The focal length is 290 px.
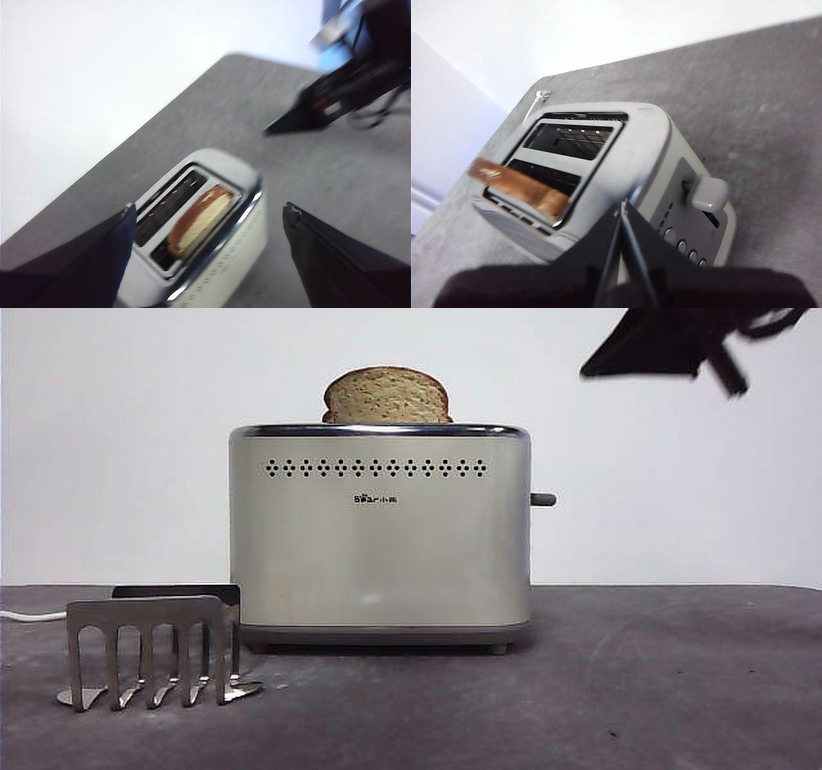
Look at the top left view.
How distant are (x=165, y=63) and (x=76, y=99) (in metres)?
0.28

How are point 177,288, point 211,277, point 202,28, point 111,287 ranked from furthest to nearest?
1. point 202,28
2. point 211,277
3. point 177,288
4. point 111,287

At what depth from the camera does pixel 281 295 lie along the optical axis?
489mm

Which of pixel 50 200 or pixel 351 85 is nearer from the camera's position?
pixel 351 85

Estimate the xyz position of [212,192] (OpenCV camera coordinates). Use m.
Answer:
(0.004, 0.057, 0.435)

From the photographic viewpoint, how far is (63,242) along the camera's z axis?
64.2cm

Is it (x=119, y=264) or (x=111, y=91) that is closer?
(x=119, y=264)

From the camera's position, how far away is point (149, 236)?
412mm

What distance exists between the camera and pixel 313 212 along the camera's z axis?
579mm

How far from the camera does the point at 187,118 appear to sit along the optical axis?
0.85m

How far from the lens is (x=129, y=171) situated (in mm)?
746

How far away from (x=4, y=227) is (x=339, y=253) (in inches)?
30.06

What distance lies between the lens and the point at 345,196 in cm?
58.9

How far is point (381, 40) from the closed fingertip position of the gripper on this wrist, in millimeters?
281

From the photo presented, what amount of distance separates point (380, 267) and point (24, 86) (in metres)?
0.68

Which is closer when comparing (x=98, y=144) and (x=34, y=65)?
(x=34, y=65)

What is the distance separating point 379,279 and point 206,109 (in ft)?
2.64

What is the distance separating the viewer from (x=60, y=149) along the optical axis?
0.69 m

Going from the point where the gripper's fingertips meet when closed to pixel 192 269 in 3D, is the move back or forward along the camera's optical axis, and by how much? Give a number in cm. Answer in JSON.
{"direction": "forward", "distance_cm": 23.0}

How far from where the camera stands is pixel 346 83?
0.33 m

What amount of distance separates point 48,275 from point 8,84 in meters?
0.62

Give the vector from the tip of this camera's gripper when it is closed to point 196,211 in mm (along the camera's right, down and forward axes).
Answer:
(-19, 55, 285)

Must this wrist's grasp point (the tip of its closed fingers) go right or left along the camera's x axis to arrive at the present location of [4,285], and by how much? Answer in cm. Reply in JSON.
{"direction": "left", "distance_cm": 4.1}

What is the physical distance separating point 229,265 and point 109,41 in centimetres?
57.0

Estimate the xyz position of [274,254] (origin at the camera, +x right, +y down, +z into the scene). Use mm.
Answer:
(118, 184, 536)

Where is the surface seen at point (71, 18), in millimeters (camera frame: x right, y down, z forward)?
(-287, -282, 606)

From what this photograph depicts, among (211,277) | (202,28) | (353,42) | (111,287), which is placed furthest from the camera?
(202,28)
